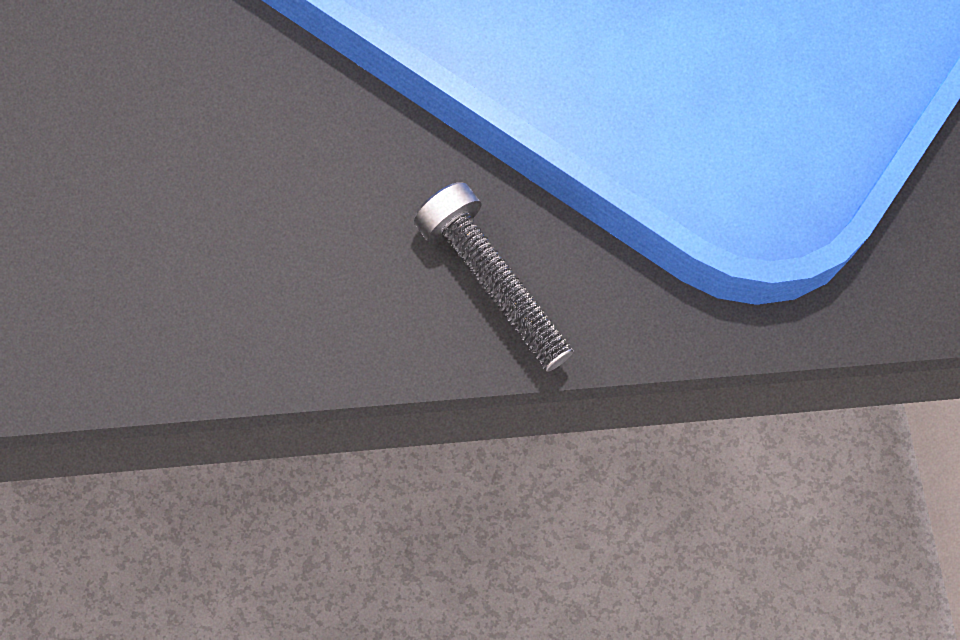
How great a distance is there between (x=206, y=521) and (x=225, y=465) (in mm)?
36

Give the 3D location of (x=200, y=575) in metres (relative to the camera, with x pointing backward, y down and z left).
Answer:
(-0.943, 0.150, 0.164)

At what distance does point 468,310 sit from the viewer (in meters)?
0.368

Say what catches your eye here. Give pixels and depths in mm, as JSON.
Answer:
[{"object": "bolt", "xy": [489, 269], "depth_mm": 361}]

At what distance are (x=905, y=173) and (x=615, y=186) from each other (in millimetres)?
70

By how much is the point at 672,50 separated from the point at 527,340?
3.46 inches

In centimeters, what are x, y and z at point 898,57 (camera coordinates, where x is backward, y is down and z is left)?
(-40.2, -6.6, -10.5)

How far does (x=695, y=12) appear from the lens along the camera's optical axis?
40.0 cm

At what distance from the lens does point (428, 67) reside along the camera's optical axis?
0.375 meters

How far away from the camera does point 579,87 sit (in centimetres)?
38.9

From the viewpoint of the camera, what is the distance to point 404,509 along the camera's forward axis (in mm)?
970

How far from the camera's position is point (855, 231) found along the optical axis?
1.218 ft

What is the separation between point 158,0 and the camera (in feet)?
1.275

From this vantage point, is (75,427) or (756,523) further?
(756,523)

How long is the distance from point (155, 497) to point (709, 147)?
25.14 inches

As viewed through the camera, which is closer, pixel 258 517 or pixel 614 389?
pixel 614 389

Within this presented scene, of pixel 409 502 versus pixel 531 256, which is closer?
pixel 531 256

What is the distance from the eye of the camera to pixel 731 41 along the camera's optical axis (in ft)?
1.307
